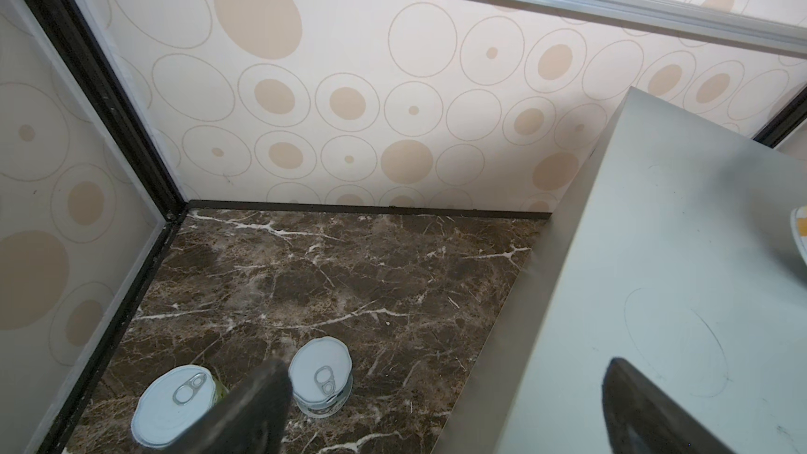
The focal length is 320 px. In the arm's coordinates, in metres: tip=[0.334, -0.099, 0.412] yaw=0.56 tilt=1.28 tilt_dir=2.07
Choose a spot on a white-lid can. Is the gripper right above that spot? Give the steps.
White-lid can: at (182, 395)
Where the gripper would land: below the image
Gap right in the image ~ -0.231 m
Gap up in the image ~ 0.085 m
Image right, in the arm's axes = (cos(yaw), sin(yaw)) = (cos(0.56), sin(0.56)) = (0.847, 0.531)
Image up, in the arm's axes = (-sin(yaw), cos(yaw)) = (-0.531, 0.847)
Move = gap right * image right + gap up * image up = -0.231 * (0.847, 0.531) + 0.085 * (-0.531, 0.847) = (-0.241, -0.051) m
New position = tip + move = (0.334, -0.099) + (-0.241, -0.051) = (0.093, -0.150) m
Distance to move = sqrt((-0.241)**2 + (-0.051)**2) = 0.246 m
Lined up (within 0.02 m)? 0.246 >= 0.02, so no
